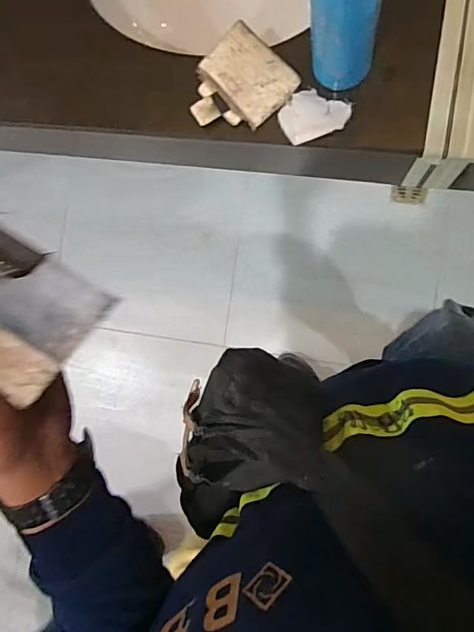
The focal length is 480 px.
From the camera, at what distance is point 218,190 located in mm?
1602

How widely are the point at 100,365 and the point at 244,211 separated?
0.692m

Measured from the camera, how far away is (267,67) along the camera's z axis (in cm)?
67.9

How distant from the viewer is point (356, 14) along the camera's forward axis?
53.5cm

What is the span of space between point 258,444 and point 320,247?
3.966ft

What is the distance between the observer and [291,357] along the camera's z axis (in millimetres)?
1451

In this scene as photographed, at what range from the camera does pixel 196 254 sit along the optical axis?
5.372 ft

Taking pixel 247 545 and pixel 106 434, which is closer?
pixel 247 545

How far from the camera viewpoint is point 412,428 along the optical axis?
33.5cm

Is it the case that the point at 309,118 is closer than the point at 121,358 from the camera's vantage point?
Yes

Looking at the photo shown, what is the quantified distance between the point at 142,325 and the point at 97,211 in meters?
0.432

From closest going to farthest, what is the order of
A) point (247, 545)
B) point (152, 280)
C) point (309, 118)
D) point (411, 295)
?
point (247, 545) → point (309, 118) → point (411, 295) → point (152, 280)

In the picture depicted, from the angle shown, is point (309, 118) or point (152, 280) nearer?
point (309, 118)

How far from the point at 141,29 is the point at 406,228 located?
92.5 centimetres

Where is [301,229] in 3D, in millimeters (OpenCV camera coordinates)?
(205, -274, 1533)

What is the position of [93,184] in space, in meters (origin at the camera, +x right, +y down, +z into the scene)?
(-0.488, -0.447, 1.631)

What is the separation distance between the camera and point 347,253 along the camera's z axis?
4.933 feet

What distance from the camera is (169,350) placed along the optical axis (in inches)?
62.34

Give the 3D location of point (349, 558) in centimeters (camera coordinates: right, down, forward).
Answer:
(6.0, 12.9, 25.5)

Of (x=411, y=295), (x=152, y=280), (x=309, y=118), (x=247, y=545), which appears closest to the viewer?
(x=247, y=545)

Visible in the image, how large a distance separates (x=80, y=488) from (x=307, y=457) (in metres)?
0.168

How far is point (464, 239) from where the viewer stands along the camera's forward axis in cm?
143.3

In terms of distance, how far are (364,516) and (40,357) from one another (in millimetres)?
209
